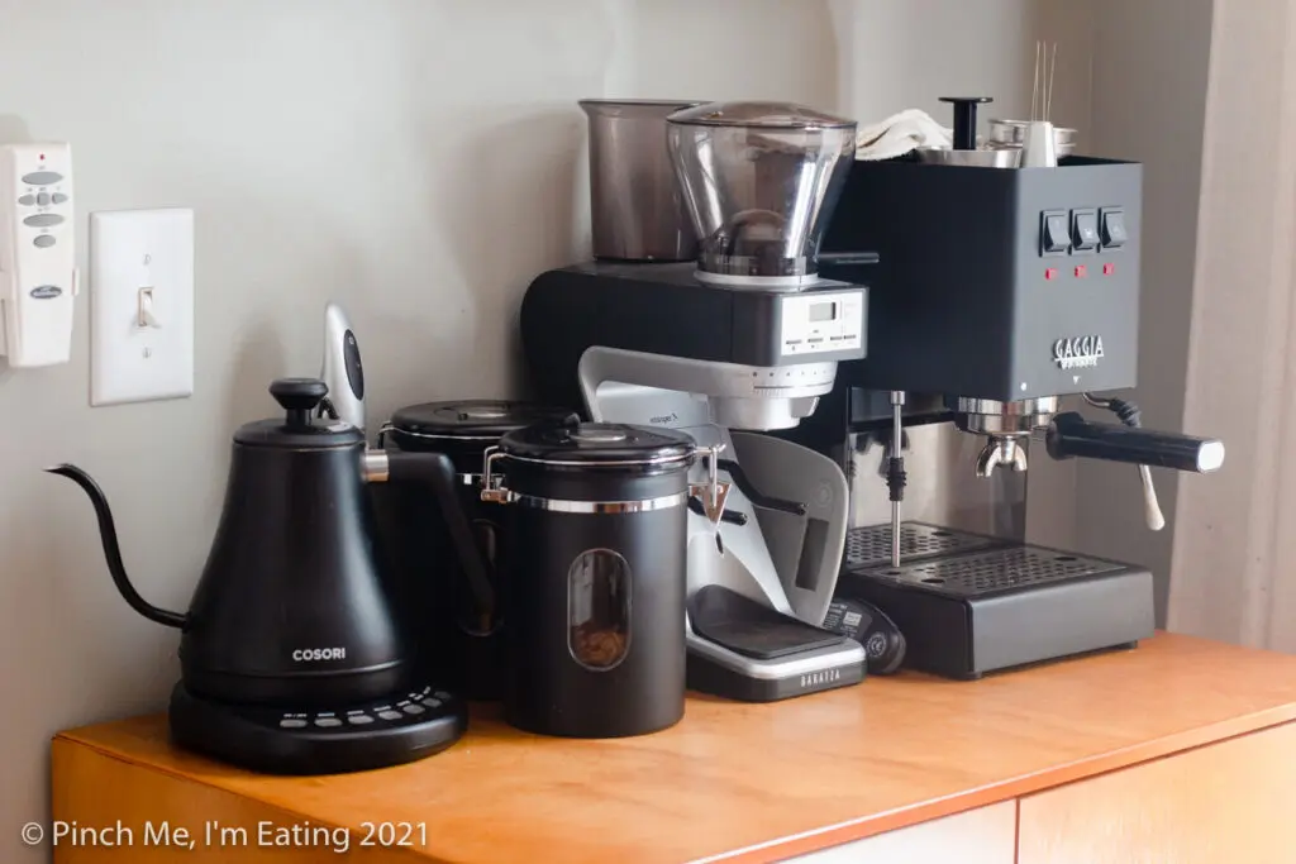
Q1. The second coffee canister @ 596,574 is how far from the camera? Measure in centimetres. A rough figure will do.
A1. 160 cm

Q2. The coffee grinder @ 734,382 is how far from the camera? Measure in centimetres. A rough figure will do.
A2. 166 cm

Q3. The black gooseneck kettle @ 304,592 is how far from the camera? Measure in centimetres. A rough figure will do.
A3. 154 cm

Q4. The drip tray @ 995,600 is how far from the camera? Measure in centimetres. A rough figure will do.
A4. 175 cm

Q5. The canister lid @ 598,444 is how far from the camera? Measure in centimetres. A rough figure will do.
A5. 159 cm

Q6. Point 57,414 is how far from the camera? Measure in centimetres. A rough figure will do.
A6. 160 cm

